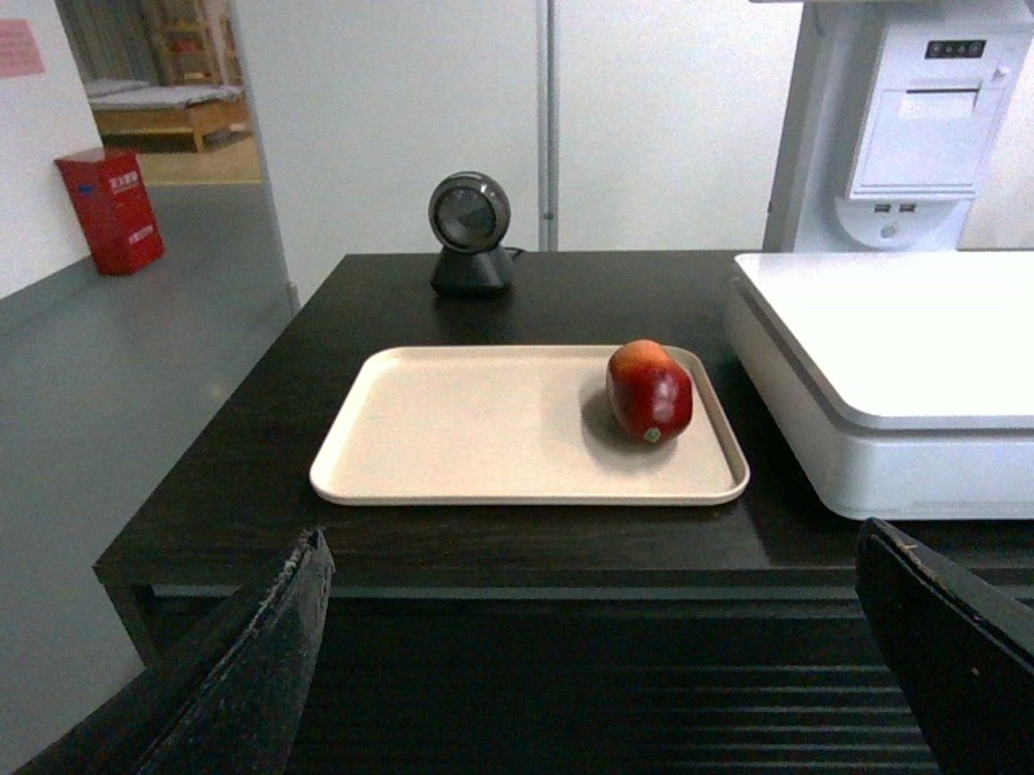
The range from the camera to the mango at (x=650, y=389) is 0.463 m.
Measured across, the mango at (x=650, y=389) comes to 0.065 m.
